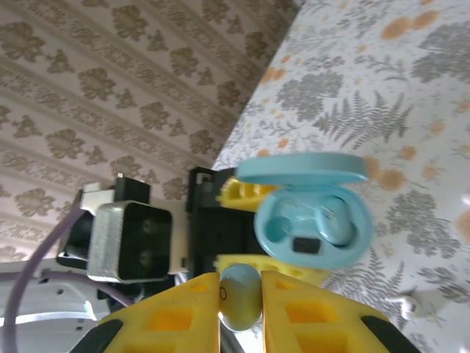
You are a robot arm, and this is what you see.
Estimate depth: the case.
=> about 14.0 centimetres
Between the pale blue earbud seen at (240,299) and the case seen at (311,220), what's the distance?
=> about 6.7 centimetres
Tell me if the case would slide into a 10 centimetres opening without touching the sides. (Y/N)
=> Y
